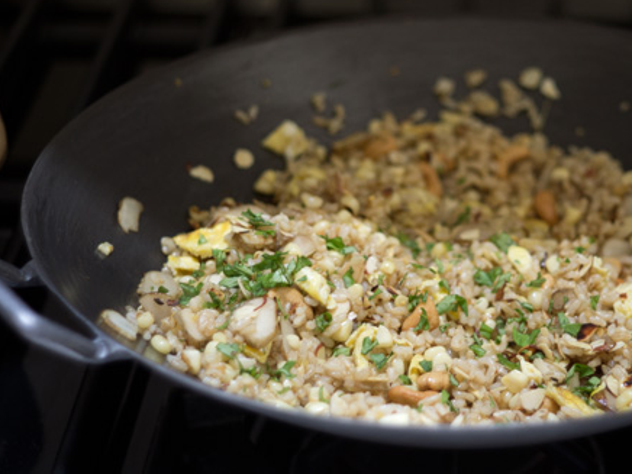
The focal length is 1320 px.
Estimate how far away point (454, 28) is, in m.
0.71
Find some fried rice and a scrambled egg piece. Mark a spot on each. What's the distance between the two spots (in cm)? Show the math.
Fried rice: at (435, 281), depth: about 60.2 cm
Scrambled egg piece: at (205, 239), depth: about 60.5 cm
Difference across the image: about 10.7 cm
Depth difference = 60.5 - 60.2 = 0.3 cm
Distance = sqrt(difference across the image^2 + depth difference^2) = sqrt(10.7^2 + 0.3^2) = 10.7 cm
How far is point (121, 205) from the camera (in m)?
0.61
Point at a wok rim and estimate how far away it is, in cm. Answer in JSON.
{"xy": [374, 428], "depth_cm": 47.0}
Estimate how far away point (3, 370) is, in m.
0.60
